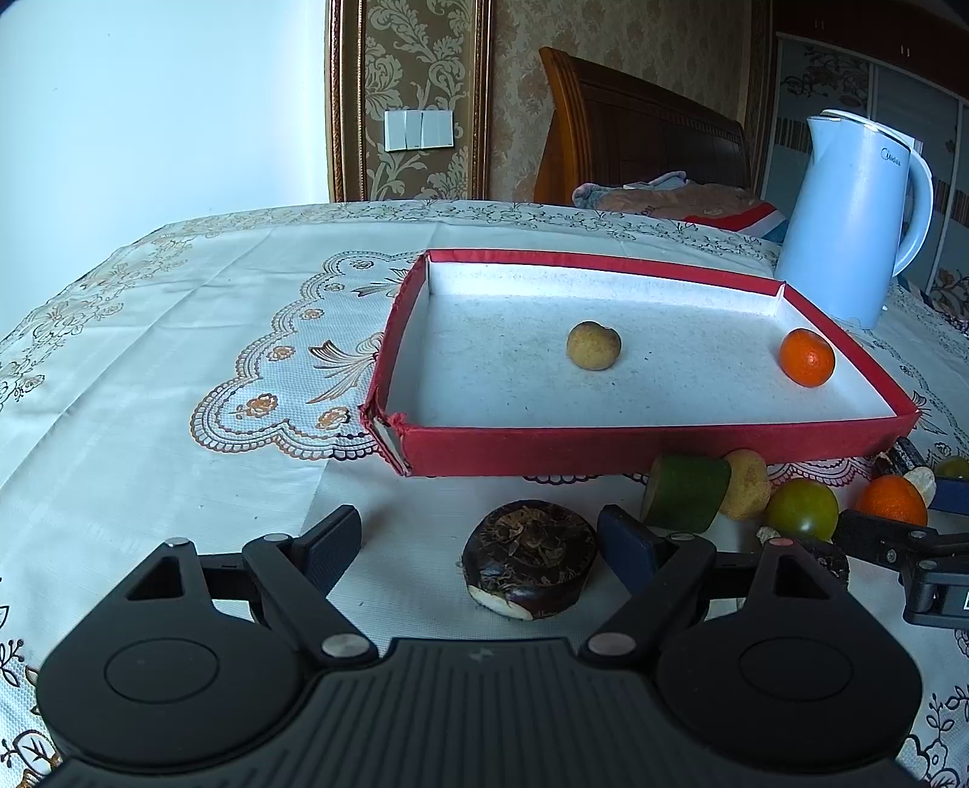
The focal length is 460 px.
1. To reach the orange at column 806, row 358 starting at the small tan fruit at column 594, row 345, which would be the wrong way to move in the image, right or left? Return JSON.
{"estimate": "left"}
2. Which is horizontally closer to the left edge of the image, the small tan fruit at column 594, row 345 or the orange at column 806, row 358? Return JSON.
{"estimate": "the small tan fruit"}
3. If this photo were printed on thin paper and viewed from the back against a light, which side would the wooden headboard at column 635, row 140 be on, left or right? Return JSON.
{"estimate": "left"}
